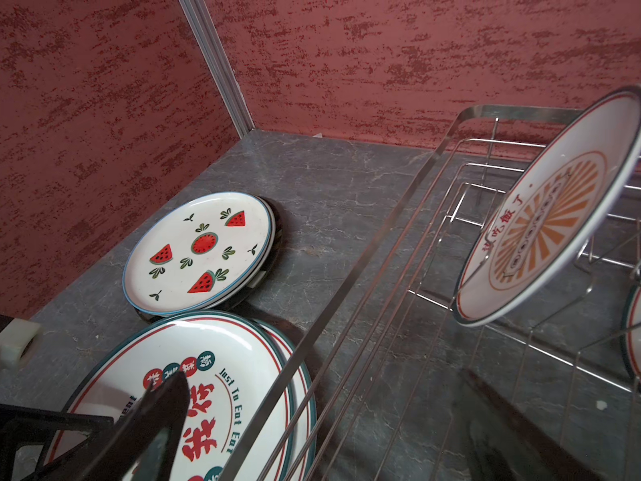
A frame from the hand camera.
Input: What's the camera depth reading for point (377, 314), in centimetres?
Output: 29.6 cm
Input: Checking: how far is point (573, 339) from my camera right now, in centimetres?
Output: 23.9 cm
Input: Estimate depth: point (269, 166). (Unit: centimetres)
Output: 54.2 cm
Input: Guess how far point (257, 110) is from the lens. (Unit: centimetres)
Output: 66.2 cm
